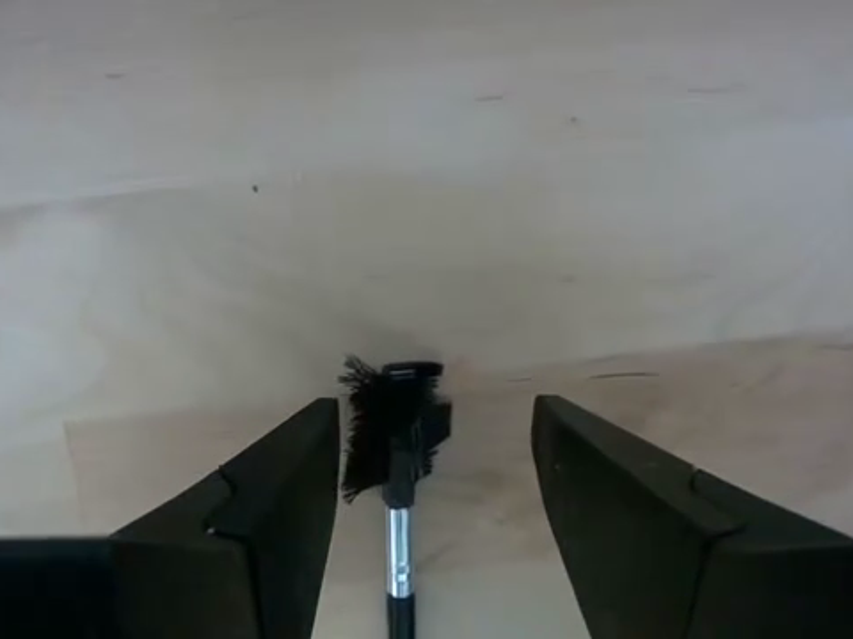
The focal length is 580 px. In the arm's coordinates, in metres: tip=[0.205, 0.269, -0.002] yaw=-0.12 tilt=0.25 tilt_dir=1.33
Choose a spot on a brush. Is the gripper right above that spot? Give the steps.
Brush: at (393, 465)
Going straight down, the gripper lands at: (441, 415)
Error right in the image ≈ -0.010 m
Error up in the image ≈ -0.009 m
Image right, in the arm's axes = (cos(yaw), sin(yaw)) = (cos(-0.12), sin(-0.12)) = (0.993, -0.120)
Image up, in the arm's axes = (-sin(yaw), cos(yaw)) = (0.120, 0.993)
Move = error right * image right + error up * image up = -0.010 * (0.993, -0.120) + (-0.009) * (0.120, 0.993) = (-0.011, -0.008) m
Goal = tip + move = (0.205, 0.269) + (-0.011, -0.008) = (0.194, 0.261) m
Length of the move = sqrt((-0.011)^2 + (-0.008)^2) = 0.014 m
Lined up (within 0.02 m)? 0.014 < 0.02, so yes
